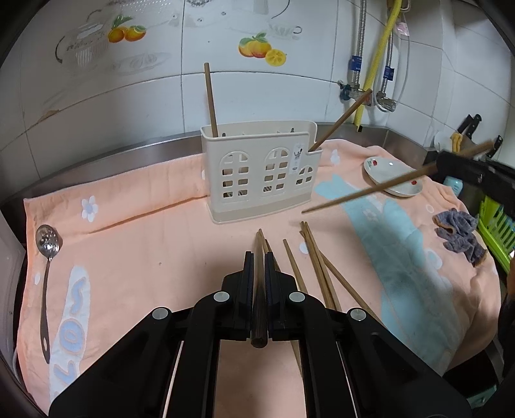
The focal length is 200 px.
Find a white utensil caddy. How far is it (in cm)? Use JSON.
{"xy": [260, 167], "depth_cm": 27.4}
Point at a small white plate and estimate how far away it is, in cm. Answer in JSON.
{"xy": [381, 168], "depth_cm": 49.7}
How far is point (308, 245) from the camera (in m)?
0.284
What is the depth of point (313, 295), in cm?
22.5
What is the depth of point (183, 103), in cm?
28.8
